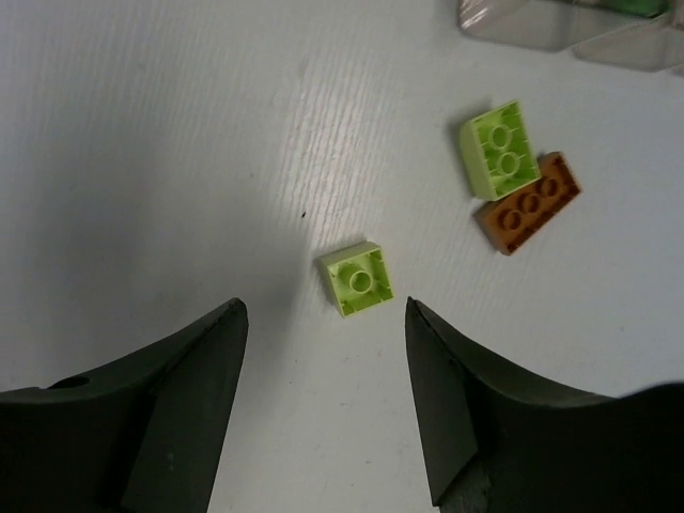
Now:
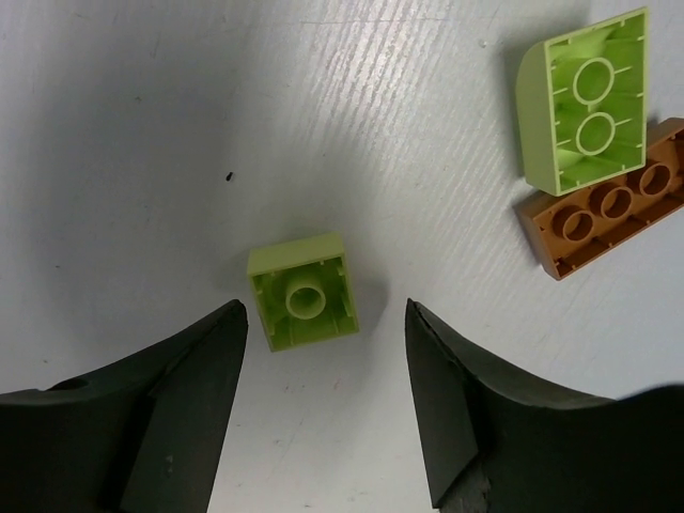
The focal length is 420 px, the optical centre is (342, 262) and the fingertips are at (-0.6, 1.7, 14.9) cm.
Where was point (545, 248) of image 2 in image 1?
[497, 237]
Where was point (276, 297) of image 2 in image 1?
[342, 280]
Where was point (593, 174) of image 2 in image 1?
[514, 186]
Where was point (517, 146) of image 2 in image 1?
[467, 178]
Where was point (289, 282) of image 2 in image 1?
[350, 270]
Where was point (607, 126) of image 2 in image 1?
[514, 159]
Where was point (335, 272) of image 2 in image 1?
[377, 262]
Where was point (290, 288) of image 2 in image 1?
[350, 273]
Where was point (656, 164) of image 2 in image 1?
[549, 178]
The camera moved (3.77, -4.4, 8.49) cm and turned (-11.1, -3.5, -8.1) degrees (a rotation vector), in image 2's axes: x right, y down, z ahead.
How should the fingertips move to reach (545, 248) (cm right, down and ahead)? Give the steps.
Match in image 1: (497, 237)
Lens distortion: small
With the camera's turn undone = (497, 237) rotated by (11.1, 3.5, 8.1) degrees = (539, 177)
Disparity in y = 177 - 248 = -71 px
Pixels from centre = 177 - 262 = -85 px
Depth = (focal length * move down - pixels from centre * move ahead) / disparity = (420 * (-4.4) - (-85) * 8.49) / (-71) = (-1848 - (-721.65)) / (-71) = -1126.35 / (-71) = 15.9 cm
Right of the camera = (x - centre x) * depth / focal length = (545 - 342) * 15.9 / 420 = 7.7 cm
Down from the camera = (y - centre y) * depth / focal length = (248 - 262) * 15.9 / 420 = -0.5 cm
From the fingertips = (right, down, depth) - fingertips = (7.7, -0.5, 15.9) - (-0.6, 1.7, 14.9) = (8.3, -2.2, 1.0) cm
Between the fingers? no
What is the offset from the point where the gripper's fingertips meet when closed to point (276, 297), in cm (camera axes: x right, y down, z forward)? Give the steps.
Match in image 1: (342, 280)
Lens distortion: small
With the camera's turn undone = (342, 280) rotated by (11.1, 3.5, 8.1) degrees = (371, 200)
Disparity in y = 200 - 297 = -97 px
Pixels from centre = 200 - 262 = -62 px
Depth = (focal length * move down - pixels from centre * move ahead) / disparity = (420 * (-4.4) - (-62) * 8.49) / (-97) = (-1848 - (-526.38)) / (-97) = -1321.62 / (-97) = 13.6 cm
Right of the camera = (x - centre x) * depth / focal length = (276 - 342) * 13.6 / 420 = -2.1 cm
Down from the camera = (y - centre y) * depth / focal length = (297 - 262) * 13.6 / 420 = 1.1 cm
From the fingertips = (right, down, depth) - fingertips = (-2.1, 1.1, 13.6) - (-0.6, 1.7, 14.9) = (-1.5, -0.6, -1.3) cm
Between the fingers? maybe
